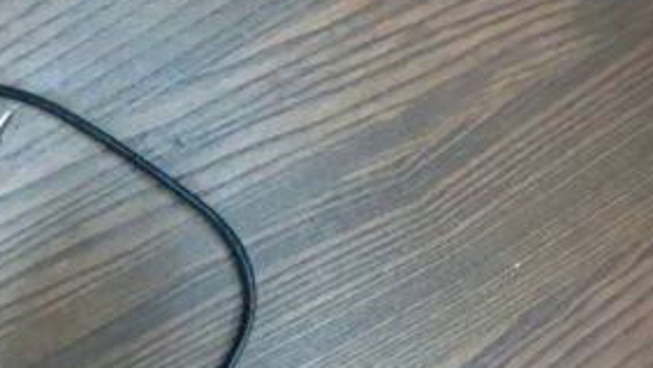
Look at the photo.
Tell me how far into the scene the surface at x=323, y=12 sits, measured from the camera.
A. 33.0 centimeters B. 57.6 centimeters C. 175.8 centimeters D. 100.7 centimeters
A
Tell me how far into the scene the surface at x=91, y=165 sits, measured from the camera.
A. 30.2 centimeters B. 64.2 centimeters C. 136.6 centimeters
A
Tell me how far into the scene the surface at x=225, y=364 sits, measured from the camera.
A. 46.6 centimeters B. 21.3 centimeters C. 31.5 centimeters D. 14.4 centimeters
C
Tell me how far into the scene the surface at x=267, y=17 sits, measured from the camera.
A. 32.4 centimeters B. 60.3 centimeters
A
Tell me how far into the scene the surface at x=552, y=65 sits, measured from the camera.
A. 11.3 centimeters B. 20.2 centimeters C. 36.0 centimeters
C
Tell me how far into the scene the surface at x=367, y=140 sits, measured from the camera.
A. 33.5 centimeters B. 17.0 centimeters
A
